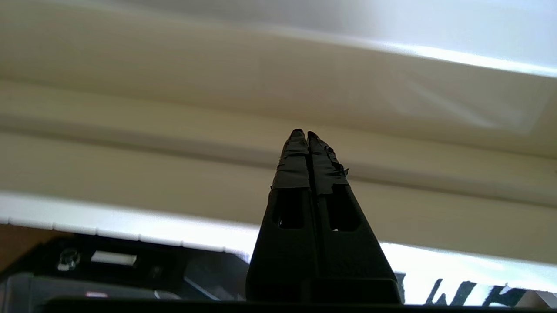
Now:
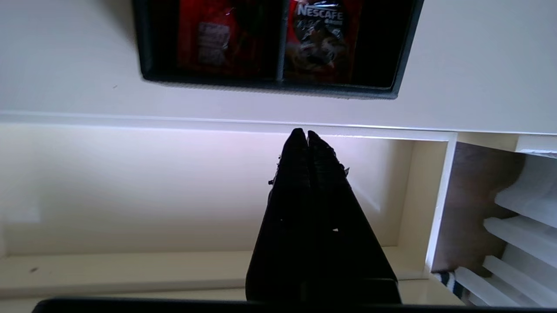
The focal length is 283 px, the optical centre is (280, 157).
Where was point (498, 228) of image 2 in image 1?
out of view
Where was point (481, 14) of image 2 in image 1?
out of view
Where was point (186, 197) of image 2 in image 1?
[221, 151]
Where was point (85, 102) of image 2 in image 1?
out of view
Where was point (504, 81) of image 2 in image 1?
out of view
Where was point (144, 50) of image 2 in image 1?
out of view
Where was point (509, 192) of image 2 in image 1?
out of view
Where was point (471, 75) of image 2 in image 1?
out of view
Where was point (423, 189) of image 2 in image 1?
out of view
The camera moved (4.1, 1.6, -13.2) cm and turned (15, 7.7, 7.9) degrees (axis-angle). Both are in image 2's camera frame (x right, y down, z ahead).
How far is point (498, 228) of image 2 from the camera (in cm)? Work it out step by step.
In image 1: out of view, so can't triangulate
Estimated depth ~ 77.5 cm
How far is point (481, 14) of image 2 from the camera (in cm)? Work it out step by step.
In image 1: out of view, so can't triangulate
Estimated depth ~ 24.0 cm
